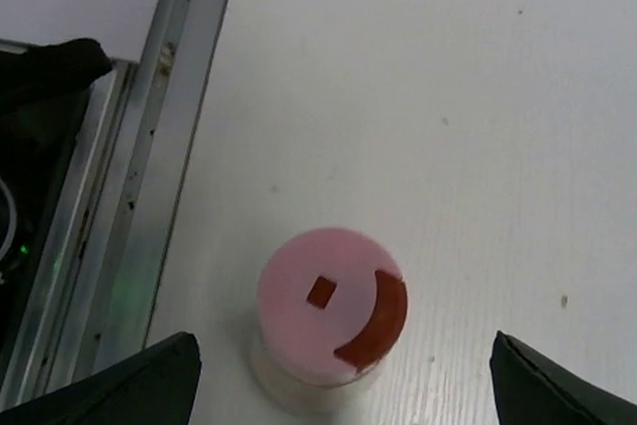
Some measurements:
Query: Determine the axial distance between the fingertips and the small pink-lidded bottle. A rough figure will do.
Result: 0.02 m
